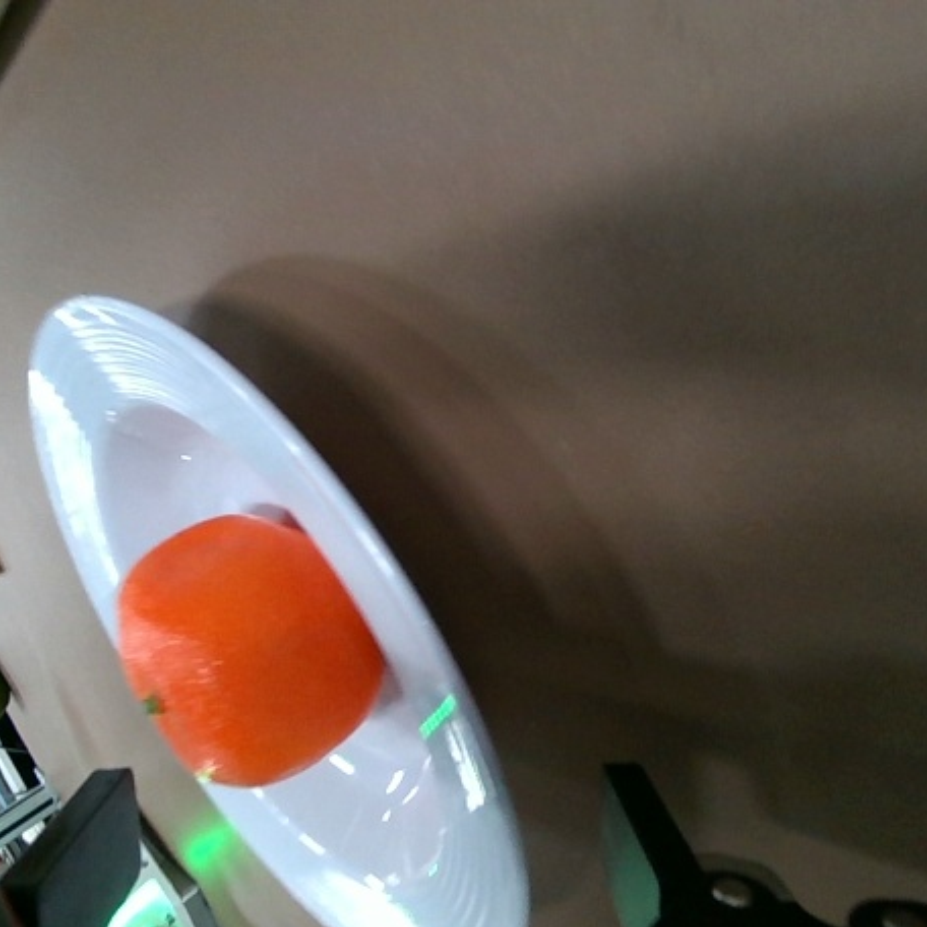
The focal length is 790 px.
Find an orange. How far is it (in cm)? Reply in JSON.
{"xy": [251, 647], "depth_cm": 17.1}
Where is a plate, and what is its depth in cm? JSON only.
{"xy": [94, 389], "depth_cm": 21.9}
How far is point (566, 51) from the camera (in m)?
0.114
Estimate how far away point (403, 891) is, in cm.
22.7
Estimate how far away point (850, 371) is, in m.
0.105
